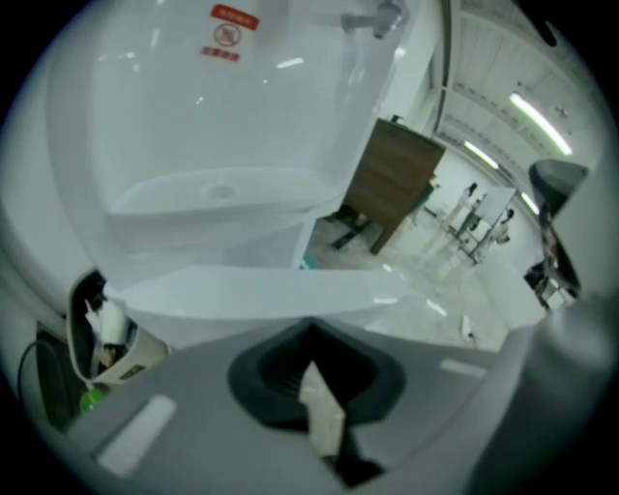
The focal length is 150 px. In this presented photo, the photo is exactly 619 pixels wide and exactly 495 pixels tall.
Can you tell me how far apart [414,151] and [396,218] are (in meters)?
0.377

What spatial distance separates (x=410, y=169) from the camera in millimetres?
612

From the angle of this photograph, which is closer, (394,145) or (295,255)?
(295,255)

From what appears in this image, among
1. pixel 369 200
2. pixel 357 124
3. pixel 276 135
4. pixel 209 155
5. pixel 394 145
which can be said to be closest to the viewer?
pixel 209 155

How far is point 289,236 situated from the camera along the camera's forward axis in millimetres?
295

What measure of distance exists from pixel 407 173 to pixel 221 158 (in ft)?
2.770

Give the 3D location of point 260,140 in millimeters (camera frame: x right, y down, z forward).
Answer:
(-45, -96, 110)

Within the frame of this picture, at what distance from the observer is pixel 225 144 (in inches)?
3.63

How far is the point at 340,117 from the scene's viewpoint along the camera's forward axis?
14.3 cm

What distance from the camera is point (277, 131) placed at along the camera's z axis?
11.4 centimetres

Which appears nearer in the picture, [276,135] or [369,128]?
[276,135]

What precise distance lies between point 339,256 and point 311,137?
69.5 centimetres

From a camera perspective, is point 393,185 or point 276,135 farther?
point 393,185

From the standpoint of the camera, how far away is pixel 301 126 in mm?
125

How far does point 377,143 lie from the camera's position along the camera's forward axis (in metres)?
0.659

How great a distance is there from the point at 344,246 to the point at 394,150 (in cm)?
61.3

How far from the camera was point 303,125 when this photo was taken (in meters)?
0.125

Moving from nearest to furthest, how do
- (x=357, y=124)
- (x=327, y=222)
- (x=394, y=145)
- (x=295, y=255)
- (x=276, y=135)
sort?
(x=276, y=135) < (x=357, y=124) < (x=295, y=255) < (x=394, y=145) < (x=327, y=222)

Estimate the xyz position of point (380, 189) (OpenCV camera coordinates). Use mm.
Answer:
(398, -327, 751)

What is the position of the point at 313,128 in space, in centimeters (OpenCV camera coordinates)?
(0.4, -13.2, 13.5)

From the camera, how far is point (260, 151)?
117 mm

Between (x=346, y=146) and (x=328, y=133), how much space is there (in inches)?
1.36

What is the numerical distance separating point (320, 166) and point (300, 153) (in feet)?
0.140
